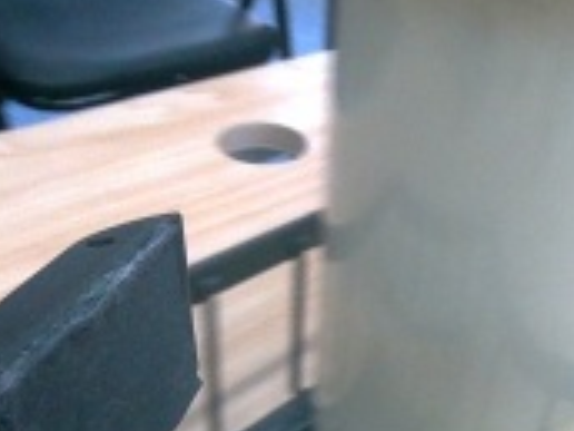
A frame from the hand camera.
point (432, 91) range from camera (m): 0.116
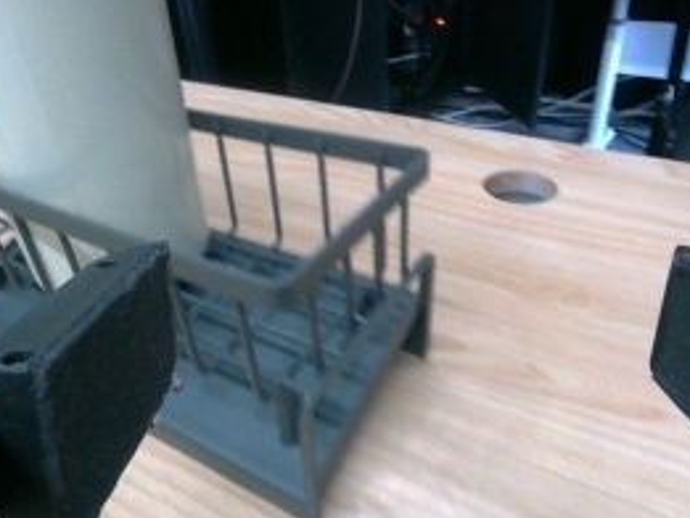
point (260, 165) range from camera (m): 0.451
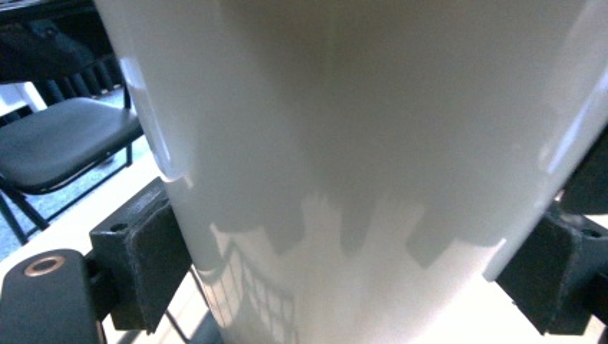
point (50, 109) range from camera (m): 1.027
